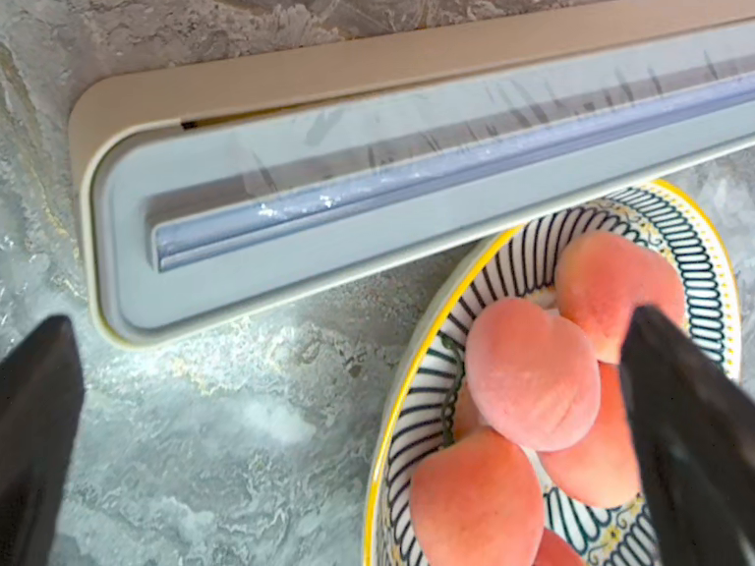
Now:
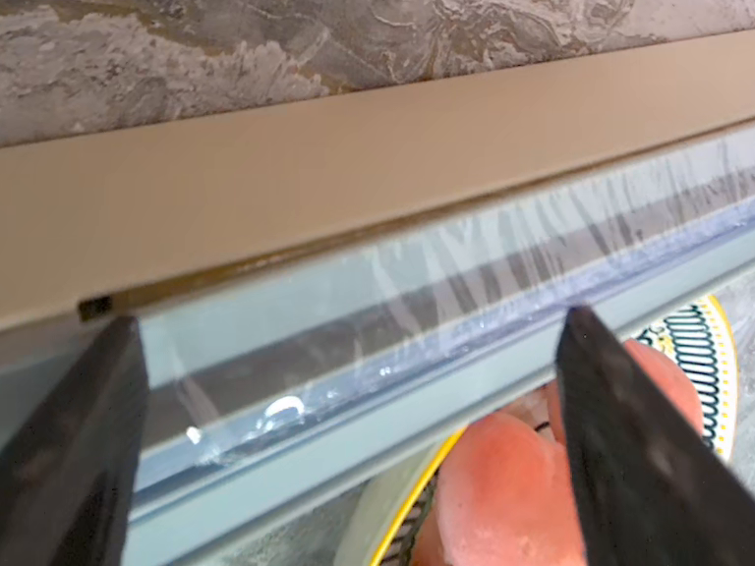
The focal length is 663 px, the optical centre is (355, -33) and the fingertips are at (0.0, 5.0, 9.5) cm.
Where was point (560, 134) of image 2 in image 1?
[517, 44]
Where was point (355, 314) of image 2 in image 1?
[358, 147]
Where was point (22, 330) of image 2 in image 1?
[149, 133]
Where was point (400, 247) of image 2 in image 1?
[383, 104]
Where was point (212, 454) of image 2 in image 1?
[270, 213]
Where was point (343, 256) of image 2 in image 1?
[344, 106]
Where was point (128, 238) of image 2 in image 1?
[208, 98]
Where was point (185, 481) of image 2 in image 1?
[252, 229]
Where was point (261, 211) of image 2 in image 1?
[291, 90]
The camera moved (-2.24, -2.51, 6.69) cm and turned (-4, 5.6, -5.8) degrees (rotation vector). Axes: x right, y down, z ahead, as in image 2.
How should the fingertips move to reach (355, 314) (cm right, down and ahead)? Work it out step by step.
Same point in image 1: (358, 147)
Lens distortion: small
Corrected for the turn = (358, 147) rotated by (4, -5.6, 5.8) degrees = (278, 95)
Shift in y = 95 - 314 = -219 px
Pixels from centre = 95 - (-33) = 128 px
Depth = (focal length * move down - pixels from centre * move ahead) / shift = (663 * (-2.51) - 128 * 6.69) / (-219) = (-1664.13 - 856.32) / (-219) = -2520.45 / (-219) = 11.5 cm
Right of the camera: about 0.0 cm
Down from the camera: about 5.7 cm
Offset = (right, down, depth) - fingertips = (0.0, 5.7, 11.5) - (0.0, 5.0, 9.5) = (0.0, 0.7, 2.0) cm
Between the fingers? maybe
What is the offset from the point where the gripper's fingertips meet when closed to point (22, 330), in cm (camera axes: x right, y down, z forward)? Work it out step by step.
Same point in image 1: (149, 133)
Lens distortion: small
Corrected for the turn = (149, 133) rotated by (4, -5.6, 5.8) degrees = (65, 64)
Shift in y = 64 - 330 = -266 px
Pixels from centre = 64 - (-33) = 97 px
Depth = (focal length * move down - pixels from centre * move ahead) / shift = (663 * (-2.51) - 97 * 6.69) / (-266) = (-1664.13 - 648.93) / (-266) = -2313.06 / (-266) = 8.7 cm
Right of the camera: about -4.4 cm
Down from the camera: about 4.5 cm
Offset = (right, down, depth) - fingertips = (-4.4, 4.5, 8.7) - (0.0, 5.0, 9.5) = (-4.4, -0.5, -0.8) cm
Between the fingers? maybe
